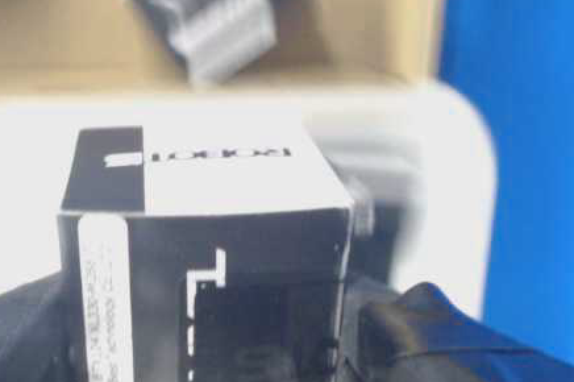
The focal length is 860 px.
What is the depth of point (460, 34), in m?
0.350
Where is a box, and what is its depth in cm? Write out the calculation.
Position in the image: (206, 239)
Opposite edges: (67, 311), (339, 311)
Apparent size = 339 - 67 = 272 px
Physical size ≈ 4.5 cm
Distance = focal length * physical size / apparent size = 860 * 4.5 / 272 = 14.2 cm
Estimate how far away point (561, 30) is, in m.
0.348
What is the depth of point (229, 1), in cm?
30.3
